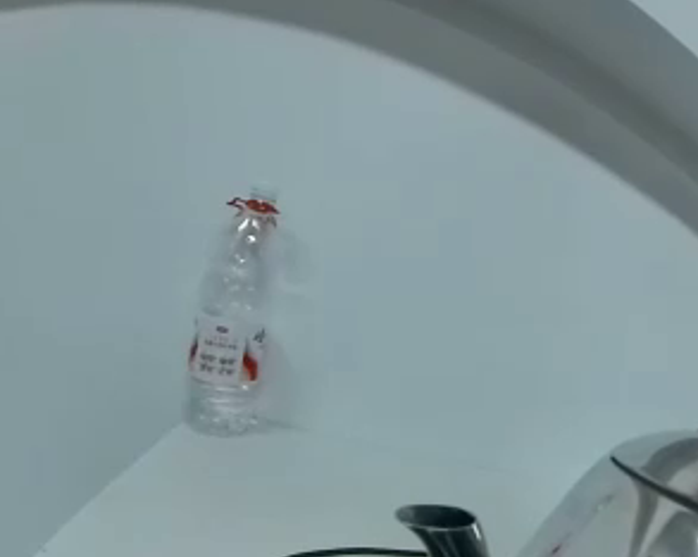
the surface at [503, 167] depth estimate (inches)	21.0
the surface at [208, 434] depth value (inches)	17.6
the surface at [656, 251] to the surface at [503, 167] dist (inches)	12.9
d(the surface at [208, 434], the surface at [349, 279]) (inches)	10.9
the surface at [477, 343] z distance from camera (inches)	20.5
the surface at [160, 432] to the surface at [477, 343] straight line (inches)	19.9
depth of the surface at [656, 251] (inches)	20.3
